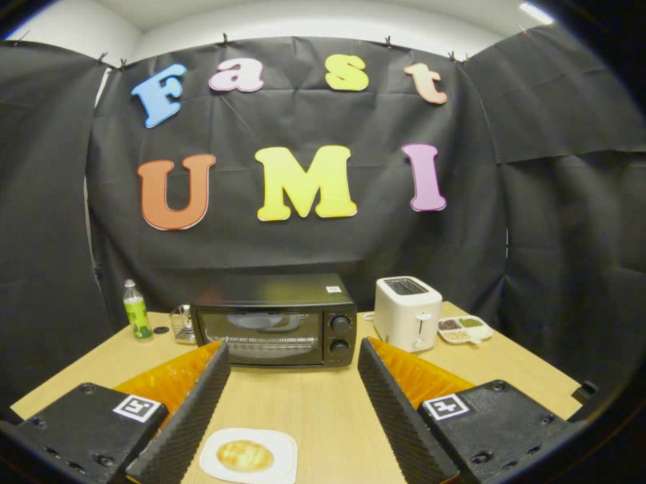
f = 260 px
Prompt: Hey, which is nearer the camera, point (395, 286) or the oven at (273, 320)?
Response: oven at (273, 320)

Prompt: Please verify whether the lens is less than 60 centimeters from point (370, 292).
Response: No.

Prompt: which is deeper point (174, 314) or point (330, 110)
Response: point (330, 110)

Prompt: What's the depth of point (324, 438) in this frame, in cm? Round it.
Response: 30

